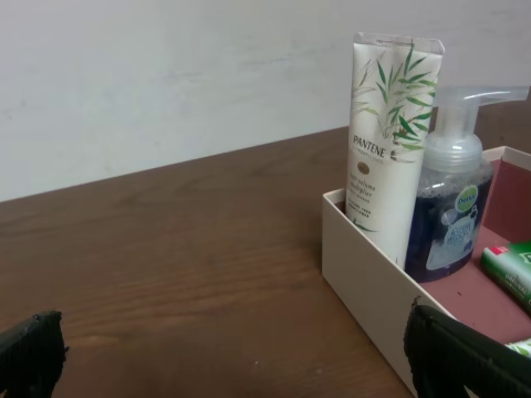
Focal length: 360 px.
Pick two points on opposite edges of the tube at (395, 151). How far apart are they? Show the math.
True span: about 5.0 cm
Opposite edges: (349, 147), (422, 154)
Span in pixels = sqrt((422 - 349)^2 + (154 - 147)^2) = 73 px
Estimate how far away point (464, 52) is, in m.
0.647
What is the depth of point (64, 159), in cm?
57.8
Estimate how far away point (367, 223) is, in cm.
26.5
